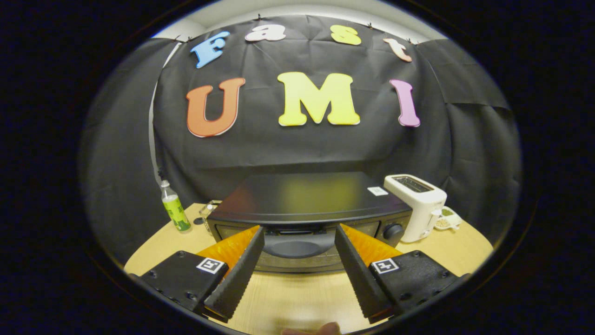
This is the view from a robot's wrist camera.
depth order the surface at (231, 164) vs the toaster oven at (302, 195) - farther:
the surface at (231, 164)
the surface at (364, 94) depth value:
57 cm
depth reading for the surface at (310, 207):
22 cm
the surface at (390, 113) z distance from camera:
58 cm
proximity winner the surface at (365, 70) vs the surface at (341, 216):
the surface at (341, 216)
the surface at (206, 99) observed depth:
52 cm
